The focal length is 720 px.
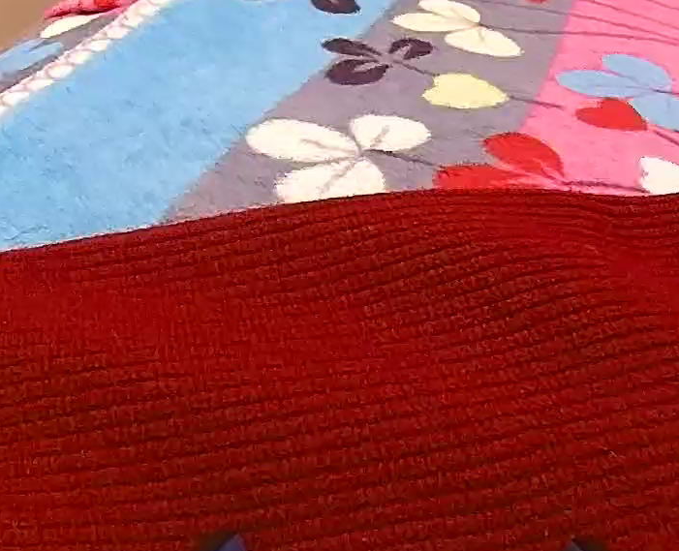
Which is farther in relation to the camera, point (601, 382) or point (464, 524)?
point (601, 382)

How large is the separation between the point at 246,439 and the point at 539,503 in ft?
0.23

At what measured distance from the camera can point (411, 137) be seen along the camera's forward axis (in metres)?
0.29

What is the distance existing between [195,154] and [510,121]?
135mm

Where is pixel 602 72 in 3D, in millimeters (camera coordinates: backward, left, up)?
(-351, -134, 110)

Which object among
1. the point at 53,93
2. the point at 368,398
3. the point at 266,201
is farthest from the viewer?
the point at 53,93

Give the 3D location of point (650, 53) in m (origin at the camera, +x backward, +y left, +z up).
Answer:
(-0.376, -0.174, 0.133)

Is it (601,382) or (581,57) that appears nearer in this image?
(601,382)

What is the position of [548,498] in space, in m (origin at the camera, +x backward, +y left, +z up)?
(-0.154, -0.048, -0.050)

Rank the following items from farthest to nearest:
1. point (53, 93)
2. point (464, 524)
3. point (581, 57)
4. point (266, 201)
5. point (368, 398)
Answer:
1. point (581, 57)
2. point (53, 93)
3. point (266, 201)
4. point (368, 398)
5. point (464, 524)

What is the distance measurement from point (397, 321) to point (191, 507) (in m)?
0.07

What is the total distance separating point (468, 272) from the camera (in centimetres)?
20.4

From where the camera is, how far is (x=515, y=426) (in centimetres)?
16.8

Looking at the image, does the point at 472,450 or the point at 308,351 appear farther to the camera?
the point at 308,351

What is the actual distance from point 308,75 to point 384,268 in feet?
0.52

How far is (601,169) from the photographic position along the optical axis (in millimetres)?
283

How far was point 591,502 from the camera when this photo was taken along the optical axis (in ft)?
0.51

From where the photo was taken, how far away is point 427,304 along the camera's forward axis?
0.652 feet

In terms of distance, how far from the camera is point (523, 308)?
0.20m

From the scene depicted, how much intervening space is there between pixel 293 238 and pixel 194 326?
42 millimetres

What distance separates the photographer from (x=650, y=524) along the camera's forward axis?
150mm

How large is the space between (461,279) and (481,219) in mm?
28

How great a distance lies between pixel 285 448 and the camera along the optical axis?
16.5 cm
